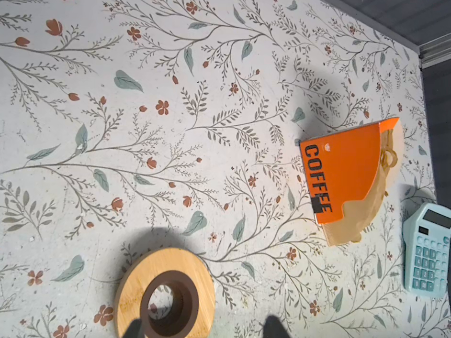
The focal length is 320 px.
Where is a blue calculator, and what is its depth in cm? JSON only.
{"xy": [431, 224], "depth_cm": 56.2}
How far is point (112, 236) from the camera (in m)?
0.308
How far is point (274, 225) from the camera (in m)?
0.415
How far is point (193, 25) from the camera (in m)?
0.397
